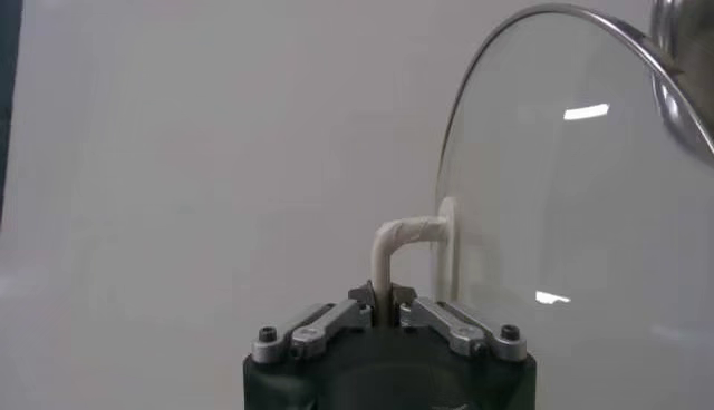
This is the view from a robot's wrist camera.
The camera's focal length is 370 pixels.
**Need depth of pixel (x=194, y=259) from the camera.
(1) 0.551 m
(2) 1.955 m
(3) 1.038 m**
1

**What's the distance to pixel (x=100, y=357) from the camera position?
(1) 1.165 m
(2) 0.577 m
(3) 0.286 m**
2

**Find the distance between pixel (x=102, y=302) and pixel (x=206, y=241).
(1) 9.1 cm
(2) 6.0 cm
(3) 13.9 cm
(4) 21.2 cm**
4

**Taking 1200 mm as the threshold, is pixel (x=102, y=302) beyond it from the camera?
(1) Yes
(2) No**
2

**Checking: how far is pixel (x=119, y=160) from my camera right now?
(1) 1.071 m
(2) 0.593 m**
2

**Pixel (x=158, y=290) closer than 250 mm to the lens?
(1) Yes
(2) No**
2

